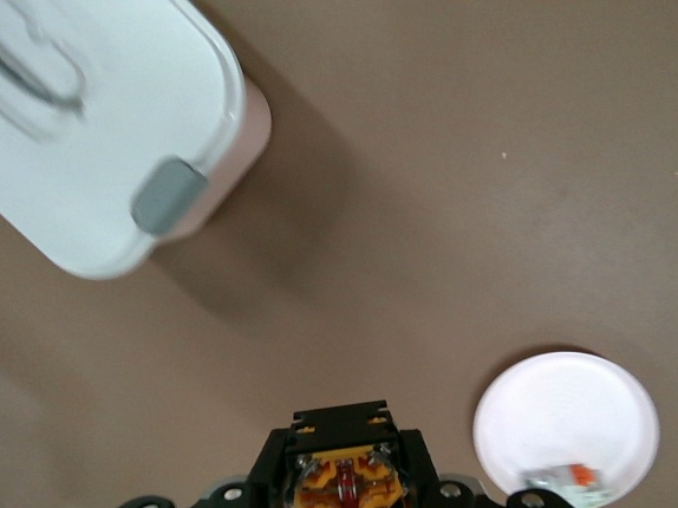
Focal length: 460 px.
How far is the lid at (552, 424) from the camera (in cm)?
47.5
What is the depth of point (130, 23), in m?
0.338
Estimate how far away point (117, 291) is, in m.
0.555
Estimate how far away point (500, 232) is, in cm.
47.5
